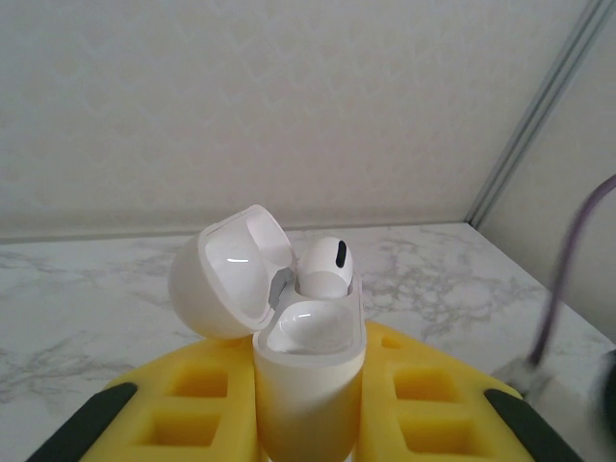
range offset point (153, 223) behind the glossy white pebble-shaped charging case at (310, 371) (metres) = 0.524
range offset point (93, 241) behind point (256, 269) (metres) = 0.440
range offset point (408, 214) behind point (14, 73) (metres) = 0.447
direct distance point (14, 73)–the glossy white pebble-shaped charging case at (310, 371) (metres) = 0.501
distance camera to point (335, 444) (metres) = 0.069
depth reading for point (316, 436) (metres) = 0.068
